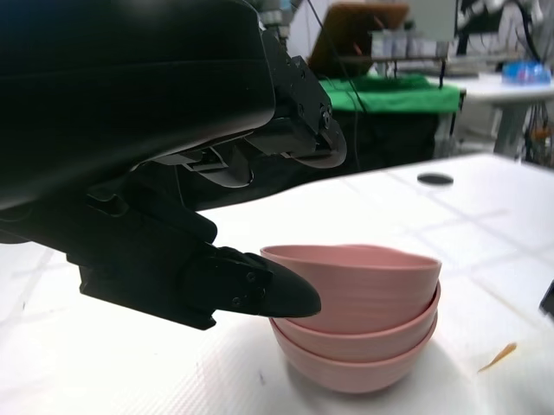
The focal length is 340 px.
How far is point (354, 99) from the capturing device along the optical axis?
2.953ft

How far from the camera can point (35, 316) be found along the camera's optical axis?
1.099 feet

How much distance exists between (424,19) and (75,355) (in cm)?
150.9

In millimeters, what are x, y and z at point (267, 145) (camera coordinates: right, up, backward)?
(-5, 23, -128)

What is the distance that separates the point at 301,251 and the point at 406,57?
0.861 m

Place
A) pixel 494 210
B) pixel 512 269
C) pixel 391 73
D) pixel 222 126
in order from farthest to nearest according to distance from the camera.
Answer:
pixel 391 73
pixel 494 210
pixel 512 269
pixel 222 126

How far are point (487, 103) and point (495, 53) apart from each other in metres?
2.546

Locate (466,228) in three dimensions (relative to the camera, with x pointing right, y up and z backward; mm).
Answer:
(237, -27, -438)

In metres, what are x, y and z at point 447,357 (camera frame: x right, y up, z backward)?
(0.128, -0.116, -0.263)

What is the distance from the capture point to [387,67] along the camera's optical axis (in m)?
1.187

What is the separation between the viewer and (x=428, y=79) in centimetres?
106.7

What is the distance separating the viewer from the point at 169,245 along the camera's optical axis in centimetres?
9.9

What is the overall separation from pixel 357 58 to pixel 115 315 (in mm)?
913

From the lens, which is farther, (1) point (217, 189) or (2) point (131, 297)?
(1) point (217, 189)

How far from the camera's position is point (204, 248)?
10.9cm

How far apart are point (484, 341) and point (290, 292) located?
0.231 meters

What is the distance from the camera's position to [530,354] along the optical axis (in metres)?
0.260

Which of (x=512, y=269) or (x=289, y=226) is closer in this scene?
(x=512, y=269)

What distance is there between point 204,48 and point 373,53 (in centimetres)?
96.7

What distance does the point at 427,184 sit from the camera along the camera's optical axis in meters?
0.580

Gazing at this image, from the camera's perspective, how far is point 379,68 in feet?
3.903

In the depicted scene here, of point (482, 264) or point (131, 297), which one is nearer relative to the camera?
point (131, 297)

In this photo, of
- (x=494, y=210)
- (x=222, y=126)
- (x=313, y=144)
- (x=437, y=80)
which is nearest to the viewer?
(x=222, y=126)
